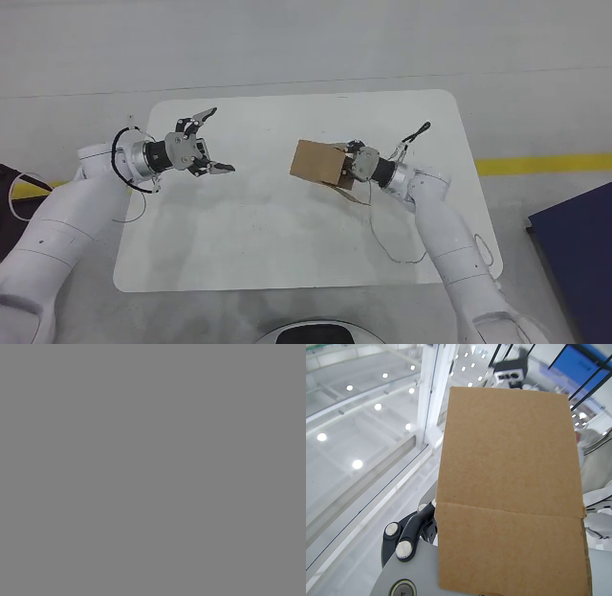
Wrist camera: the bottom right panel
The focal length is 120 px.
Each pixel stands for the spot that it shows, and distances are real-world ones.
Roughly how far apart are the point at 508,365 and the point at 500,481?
0.330 metres

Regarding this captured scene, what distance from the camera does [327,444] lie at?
103.83 inches

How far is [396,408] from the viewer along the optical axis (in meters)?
3.801

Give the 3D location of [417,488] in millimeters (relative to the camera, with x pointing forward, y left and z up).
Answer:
(3584, 1304, -574)

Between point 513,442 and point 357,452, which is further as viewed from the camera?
point 357,452

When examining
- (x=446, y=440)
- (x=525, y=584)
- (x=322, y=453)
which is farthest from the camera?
(x=322, y=453)

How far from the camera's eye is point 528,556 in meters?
0.046

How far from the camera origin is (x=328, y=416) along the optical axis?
2.347 meters

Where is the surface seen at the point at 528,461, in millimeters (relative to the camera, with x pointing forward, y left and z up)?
(59, -33, 4)

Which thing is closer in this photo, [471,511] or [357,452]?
[471,511]

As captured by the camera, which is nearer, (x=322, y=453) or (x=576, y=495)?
(x=576, y=495)

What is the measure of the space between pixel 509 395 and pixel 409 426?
426.9cm

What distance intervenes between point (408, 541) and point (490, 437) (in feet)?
0.225

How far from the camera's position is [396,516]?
3.212 meters

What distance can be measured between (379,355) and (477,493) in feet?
19.579

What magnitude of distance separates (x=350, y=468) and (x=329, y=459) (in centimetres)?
53.6

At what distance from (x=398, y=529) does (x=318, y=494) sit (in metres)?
3.857

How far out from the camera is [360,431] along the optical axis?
3.128m

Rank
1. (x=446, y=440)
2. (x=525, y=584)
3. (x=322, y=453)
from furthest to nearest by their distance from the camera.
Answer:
1. (x=322, y=453)
2. (x=446, y=440)
3. (x=525, y=584)

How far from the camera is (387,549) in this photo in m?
0.063

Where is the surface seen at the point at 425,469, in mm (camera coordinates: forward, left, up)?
(3874, 1165, 16)

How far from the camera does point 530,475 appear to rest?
0.056 m

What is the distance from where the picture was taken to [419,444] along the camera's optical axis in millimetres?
3894
